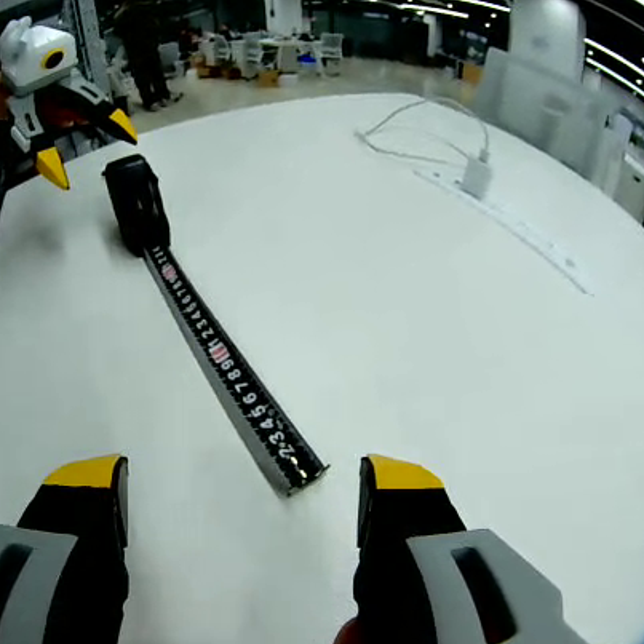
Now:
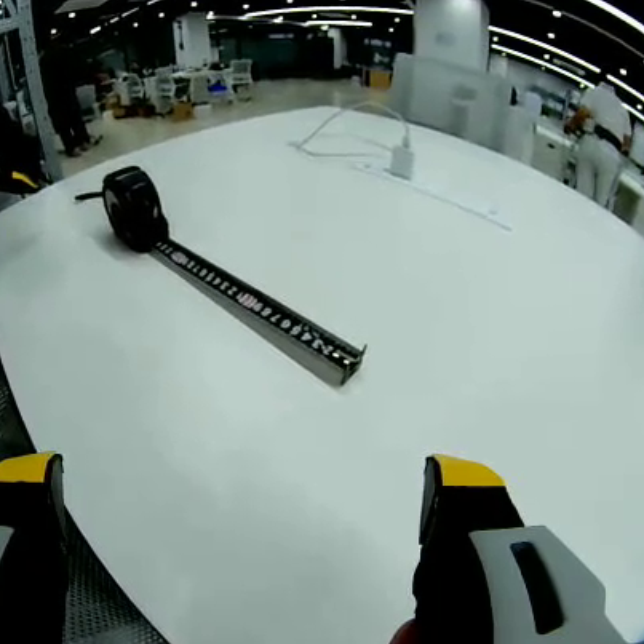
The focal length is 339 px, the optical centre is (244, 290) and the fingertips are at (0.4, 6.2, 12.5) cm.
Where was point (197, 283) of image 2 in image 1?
[176, 311]
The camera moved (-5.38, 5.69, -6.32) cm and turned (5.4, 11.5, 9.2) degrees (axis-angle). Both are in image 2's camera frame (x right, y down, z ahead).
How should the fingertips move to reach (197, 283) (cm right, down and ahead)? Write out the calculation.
Match in image 1: (176, 311)
Lens distortion: small
With the camera's turn undone = (176, 311) rotated by (-5.4, -11.5, -9.2) degrees = (107, 363)
Shift in x = 107 − 197 = -90 px
Pixels from centre = 107 − 244 = -137 px
Depth = (focal length × move right − pixels from centre × move ahead) / shift = (339 × (-5.38) − (-137) × (-6.32)) / (-90) = (-1823.82 − 865.84) / (-90) = -2689.66 / (-90) = 29.9 cm
Right of the camera = (x − centre x) × depth / focal length = (197 − 244) × 29.9 / 339 = -4.1 cm
Down from the camera = (y − centre y) × depth / focal length = (283 − 290) × 29.9 / 339 = -0.6 cm
Offset = (right, down, depth) − fingertips = (-4.1, -0.6, 29.9) − (0.4, 6.2, 12.5) = (-4.5, -6.8, 17.4) cm
Is that point where the fingertips would close? no
